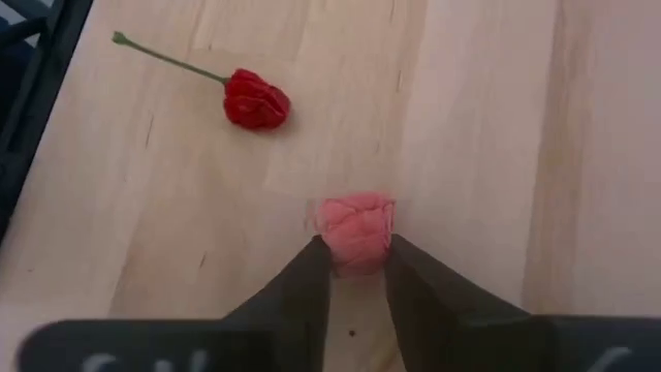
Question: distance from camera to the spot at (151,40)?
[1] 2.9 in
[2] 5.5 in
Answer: [2] 5.5 in

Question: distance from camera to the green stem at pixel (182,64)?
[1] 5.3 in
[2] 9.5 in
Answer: [1] 5.3 in

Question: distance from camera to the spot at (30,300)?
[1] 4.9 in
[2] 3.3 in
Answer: [1] 4.9 in

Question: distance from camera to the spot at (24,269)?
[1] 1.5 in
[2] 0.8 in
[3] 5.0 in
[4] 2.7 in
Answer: [3] 5.0 in

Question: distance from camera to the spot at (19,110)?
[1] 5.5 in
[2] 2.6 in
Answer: [1] 5.5 in

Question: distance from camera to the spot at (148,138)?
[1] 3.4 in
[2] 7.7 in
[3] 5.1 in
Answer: [3] 5.1 in

